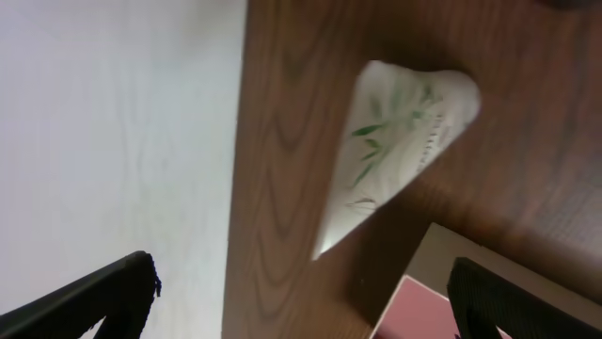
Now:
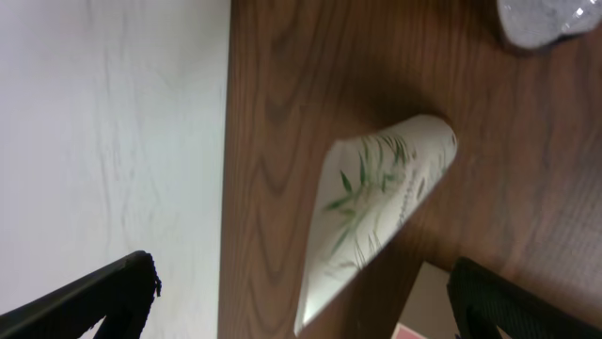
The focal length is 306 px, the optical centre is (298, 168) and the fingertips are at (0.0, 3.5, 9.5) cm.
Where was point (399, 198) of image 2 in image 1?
[423, 139]
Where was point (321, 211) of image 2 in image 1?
[351, 135]
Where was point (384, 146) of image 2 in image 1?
[415, 81]
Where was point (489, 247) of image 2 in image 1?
[500, 209]
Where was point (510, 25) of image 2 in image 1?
out of view
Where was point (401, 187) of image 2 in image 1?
[426, 128]
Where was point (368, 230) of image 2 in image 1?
[391, 168]
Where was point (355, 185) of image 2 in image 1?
[385, 112]
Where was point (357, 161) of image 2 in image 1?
[390, 89]
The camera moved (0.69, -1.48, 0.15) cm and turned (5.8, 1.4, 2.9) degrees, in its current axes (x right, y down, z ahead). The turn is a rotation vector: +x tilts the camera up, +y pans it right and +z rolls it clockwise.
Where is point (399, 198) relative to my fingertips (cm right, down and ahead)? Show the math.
Match in image 1: (423, 139)
Lens distortion: small
Without the rotation = (423, 139) rotated by (-5.8, -1.4, -2.9) degrees = (413, 164)
Parallax in y = 164 − 198 = -34 px
Pixels from centre = 164 − 168 = -4 px
Depth = (focal length × move down − pixels from centre × move ahead) / parallax = (306 × (-1.48) − (-4) × 0.15) / (-34) = (-452.88 − (-0.6)) / (-34) = -452.28 / (-34) = 13.3 cm
Right of the camera = (x − centre x) × depth / focal length = (399 − 298) × 13.3 / 306 = 4.4 cm
Down from the camera = (y − centre y) × depth / focal length = (198 − 168) × 13.3 / 306 = 1.3 cm
From the fingertips = (right, down, depth) − fingertips = (4.4, 1.3, 13.3) − (0.0, 3.5, 9.5) = (4.4, -2.2, 3.8) cm
Would the fingertips close on that exact spot? no
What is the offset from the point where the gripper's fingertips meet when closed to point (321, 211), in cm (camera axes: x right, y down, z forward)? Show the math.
Match in image 1: (351, 135)
Lens distortion: small
Without the rotation = (351, 135) rotated by (-5.8, -1.4, -2.9) degrees = (342, 164)
Parallax in y = 164 − 211 = -47 px
Pixels from centre = 164 − 168 = -4 px
Depth = (focal length × move down − pixels from centre × move ahead) / parallax = (306 × (-1.48) − (-4) × 0.15) / (-47) = (-452.88 − (-0.6)) / (-47) = -452.28 / (-47) = 9.6 cm
Right of the camera = (x − centre x) × depth / focal length = (321 − 298) × 9.6 / 306 = 0.7 cm
Down from the camera = (y − centre y) × depth / focal length = (211 − 168) × 9.6 / 306 = 1.3 cm
From the fingertips = (right, down, depth) − fingertips = (0.7, 1.3, 9.6) − (0.0, 3.5, 9.5) = (0.7, -2.2, 0.1) cm
Would the fingertips close on that exact spot? no
